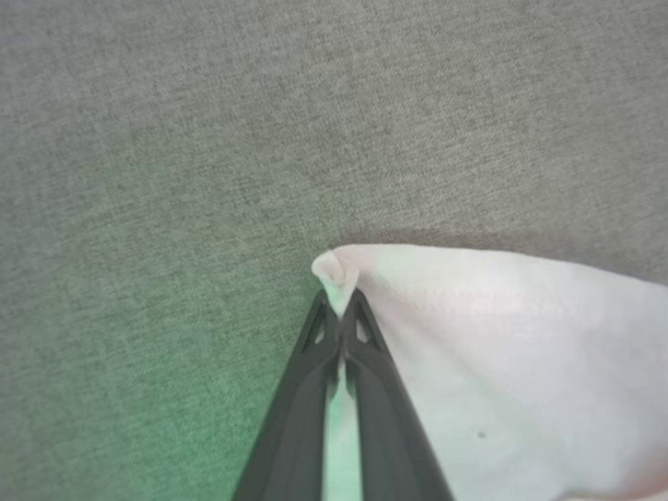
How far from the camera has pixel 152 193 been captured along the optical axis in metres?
0.103

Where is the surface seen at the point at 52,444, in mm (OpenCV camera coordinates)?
(-89, 62, 109)

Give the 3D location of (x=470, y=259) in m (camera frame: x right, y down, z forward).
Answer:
(0.041, 0.003, 0.101)

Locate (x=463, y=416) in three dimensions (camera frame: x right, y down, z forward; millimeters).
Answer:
(38, 49, 101)

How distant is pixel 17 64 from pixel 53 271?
0.208 ft

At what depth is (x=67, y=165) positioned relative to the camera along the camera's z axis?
4.00 inches

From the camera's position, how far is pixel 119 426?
0.360 ft

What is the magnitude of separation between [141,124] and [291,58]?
0.049 metres

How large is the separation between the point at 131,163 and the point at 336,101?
0.210 feet

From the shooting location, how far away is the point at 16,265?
10.3cm

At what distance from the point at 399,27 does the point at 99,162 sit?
0.327 feet

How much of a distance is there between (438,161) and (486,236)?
2.8 cm

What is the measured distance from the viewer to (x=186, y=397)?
4.29 inches

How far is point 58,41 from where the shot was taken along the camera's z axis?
10.0 centimetres

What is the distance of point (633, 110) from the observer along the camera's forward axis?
0.106 m

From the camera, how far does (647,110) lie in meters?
0.106

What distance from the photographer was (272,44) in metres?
0.102

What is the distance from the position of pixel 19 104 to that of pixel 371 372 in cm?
12.6
